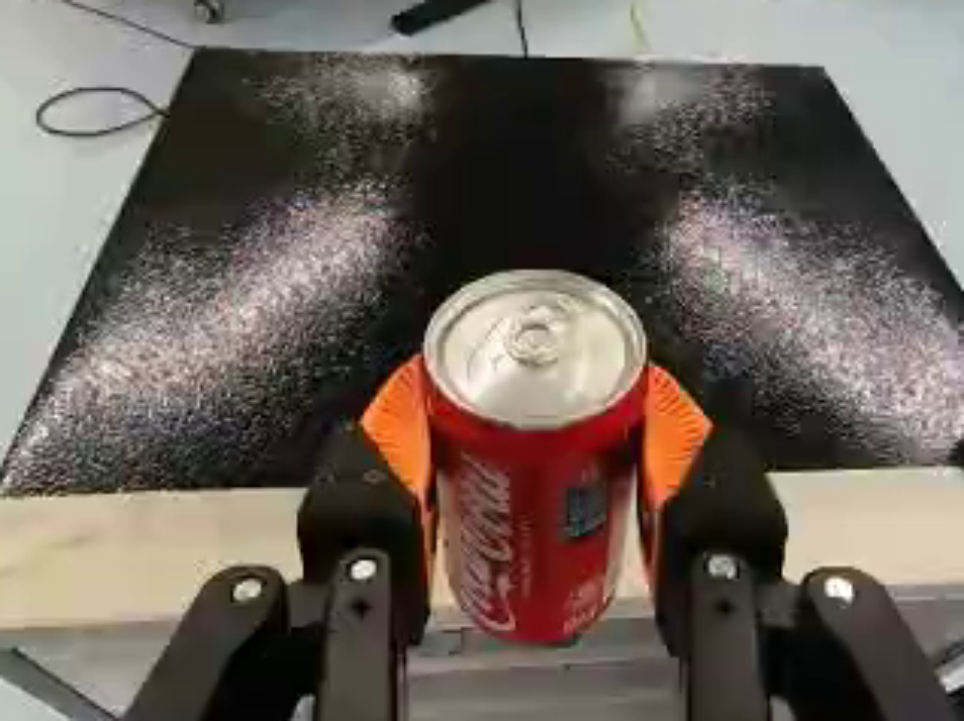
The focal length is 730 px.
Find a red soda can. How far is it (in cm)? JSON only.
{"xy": [535, 534], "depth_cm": 18.2}
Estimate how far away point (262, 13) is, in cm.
207.2
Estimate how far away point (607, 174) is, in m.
0.455
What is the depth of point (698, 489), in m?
0.141
